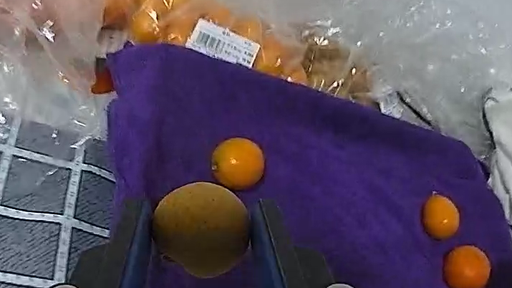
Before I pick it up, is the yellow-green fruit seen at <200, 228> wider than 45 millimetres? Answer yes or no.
no

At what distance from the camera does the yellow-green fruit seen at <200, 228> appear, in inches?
4.5 inches

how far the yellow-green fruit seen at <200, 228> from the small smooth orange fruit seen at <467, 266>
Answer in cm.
27.9 centimetres

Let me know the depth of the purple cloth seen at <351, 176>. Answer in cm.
34.3 centimetres

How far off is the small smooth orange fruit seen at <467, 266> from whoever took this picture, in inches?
10.9 inches

